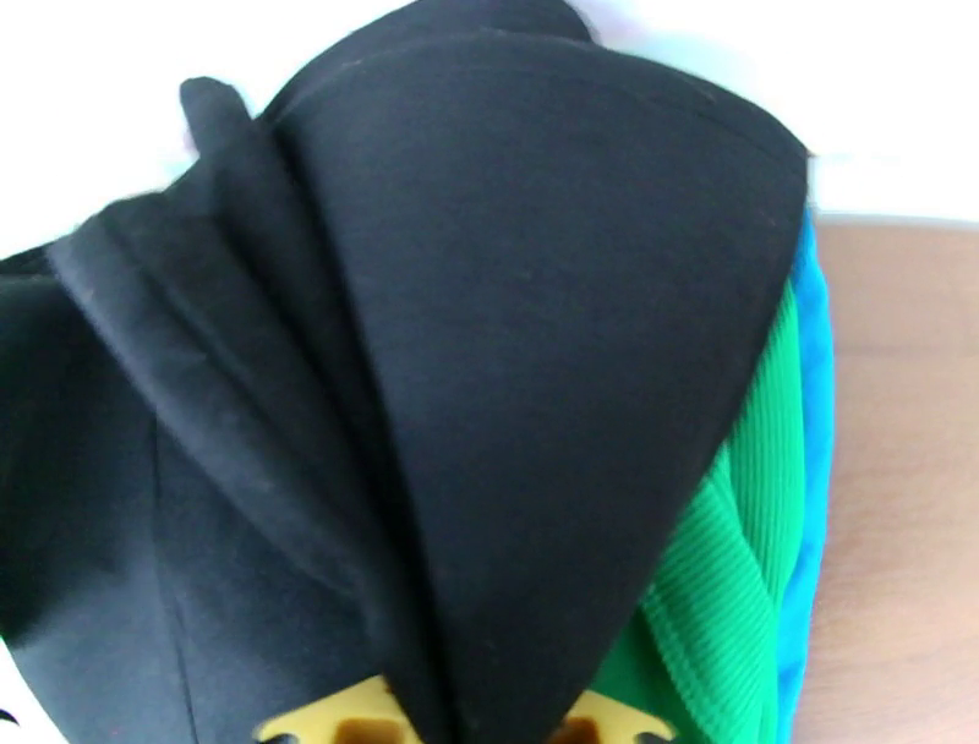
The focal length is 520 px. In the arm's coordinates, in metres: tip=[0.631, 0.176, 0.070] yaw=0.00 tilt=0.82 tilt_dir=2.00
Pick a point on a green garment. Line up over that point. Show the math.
Green garment: pixel (710, 575)
Going straight down, the gripper lands at: (487, 664)
Error right in the image ≈ 0.042 m
Error up in the image ≈ 0.015 m
Image right, in the arm's axes = (cos(yaw), sin(yaw)) = (cos(0.00), sin(0.00)) = (1.000, 0.000)
Image up, in the arm's axes = (-sin(yaw), cos(yaw)) = (0.000, 1.000)
Move = error right · image right + error up · image up = 0.042 · (1.000, 0.000) + 0.015 · (0.000, 1.000) = (0.042, 0.015) m
New position = tip + move = (0.631, 0.176) + (0.042, 0.015) = (0.673, 0.191) m
Distance to move = √(0.042² + 0.015²) = 0.045 m
Already lined up (within 0.02 m)? 0.045 ≥ 0.02, so no
